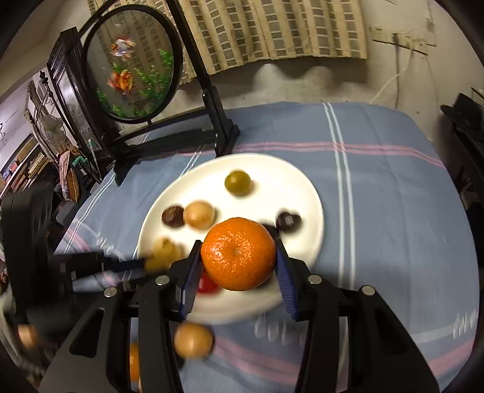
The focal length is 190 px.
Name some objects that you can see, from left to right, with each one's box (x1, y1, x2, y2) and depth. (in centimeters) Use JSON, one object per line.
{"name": "white plate", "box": [138, 154, 324, 324], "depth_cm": 26.9}
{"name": "dark purple fruit", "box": [162, 205, 185, 228], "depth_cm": 26.5}
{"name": "yellow fruit", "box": [174, 322, 214, 359], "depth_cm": 14.3}
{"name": "yellow fruit", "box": [183, 201, 215, 230], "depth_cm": 24.6}
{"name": "red tomato", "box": [198, 271, 220, 293], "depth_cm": 17.8}
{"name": "green round fruit", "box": [224, 170, 252, 196], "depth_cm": 26.5}
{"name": "dark purple fruit", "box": [276, 211, 302, 232], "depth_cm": 20.8}

